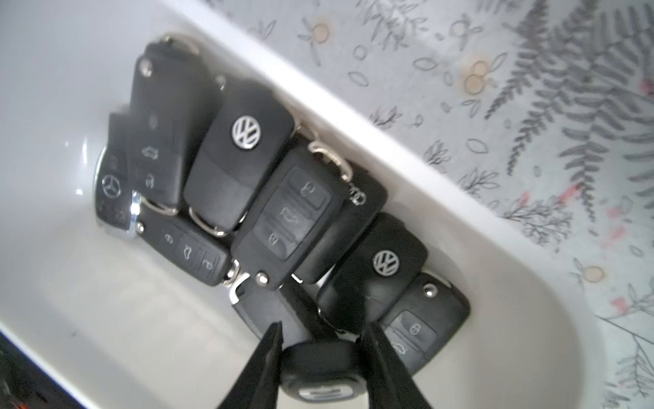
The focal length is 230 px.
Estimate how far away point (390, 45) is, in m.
0.11
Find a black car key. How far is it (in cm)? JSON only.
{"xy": [369, 278], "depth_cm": 11.8}
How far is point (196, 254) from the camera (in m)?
0.14
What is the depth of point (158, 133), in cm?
10.6
